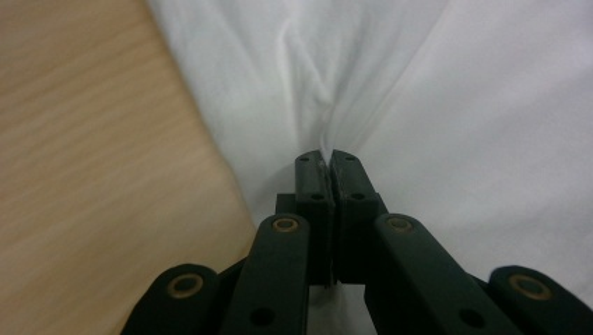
### I need the actual distance from the spot at pixel 486,117 to the spot at pixel 477,168, not the on-screen one. I need it in cm. Just the number.
2.6

### what depth is the spot at pixel 486,117 at
I need it in cm. Just the number.
14.4

### What distance separates the spot at pixel 141,50 from the spot at pixel 523,150? I need it in cm. Just the number.
18.9

### In the actual world, the spot at pixel 269,74 is how far from the spot at pixel 418,23? I need it in cm. Just the number.
7.9

### what depth is the spot at pixel 141,50 at
I need it in cm. Just the number.
15.0

